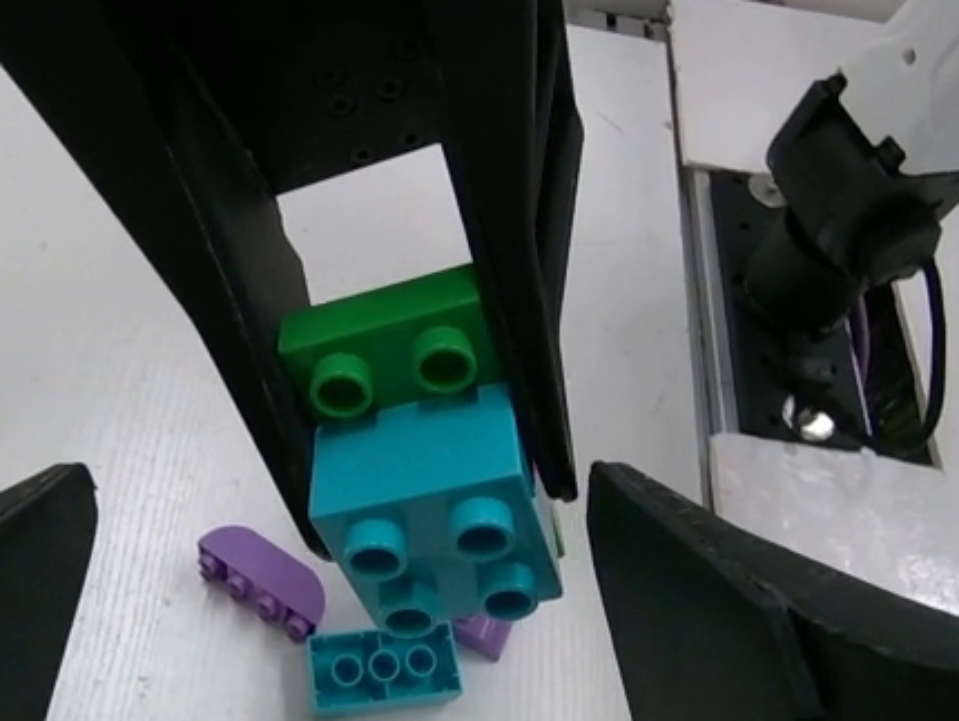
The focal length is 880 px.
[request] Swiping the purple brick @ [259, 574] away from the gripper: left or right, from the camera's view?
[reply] left
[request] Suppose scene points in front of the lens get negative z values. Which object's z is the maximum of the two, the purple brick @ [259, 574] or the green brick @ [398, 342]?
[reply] the green brick
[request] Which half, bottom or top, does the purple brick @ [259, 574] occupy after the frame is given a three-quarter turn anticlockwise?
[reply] top
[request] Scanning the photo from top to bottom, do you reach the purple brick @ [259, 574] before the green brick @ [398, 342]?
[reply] no
